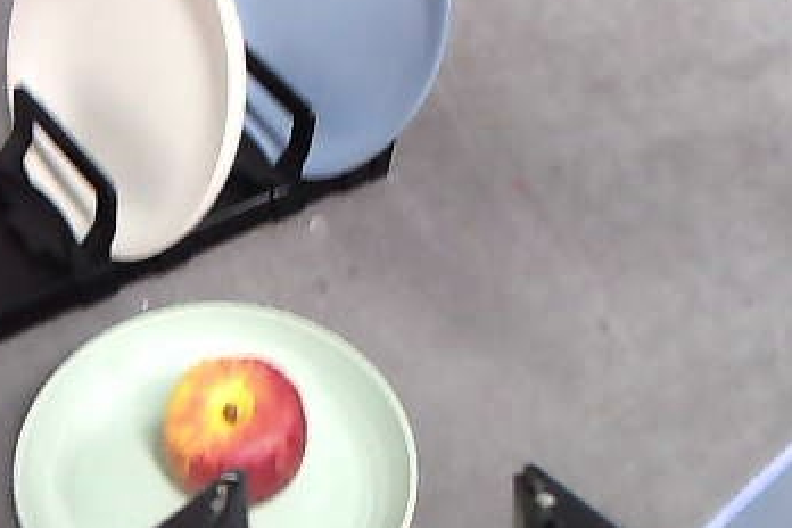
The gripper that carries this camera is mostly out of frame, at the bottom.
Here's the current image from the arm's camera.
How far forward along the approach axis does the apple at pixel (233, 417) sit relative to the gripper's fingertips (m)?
About 0.329 m, forward only.
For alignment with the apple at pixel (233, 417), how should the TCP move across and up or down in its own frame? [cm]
Go 7.2 cm to the left and 15.7 cm down.
